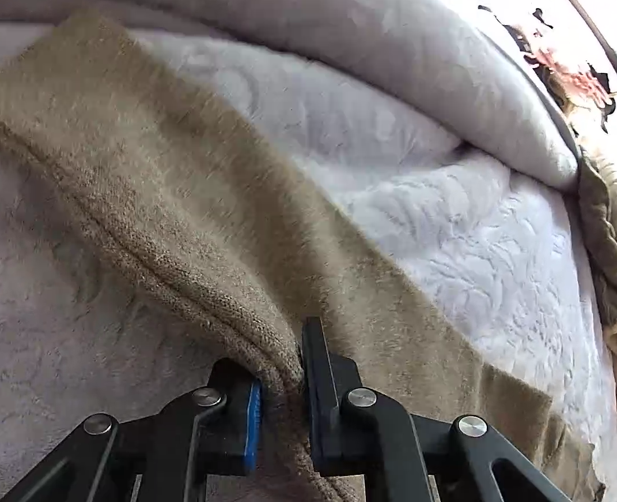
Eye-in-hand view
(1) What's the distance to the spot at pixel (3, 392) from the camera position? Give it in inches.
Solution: 2.7
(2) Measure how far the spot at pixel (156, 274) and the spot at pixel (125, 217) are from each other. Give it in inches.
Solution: 0.7
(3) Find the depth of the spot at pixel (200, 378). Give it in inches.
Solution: 4.2
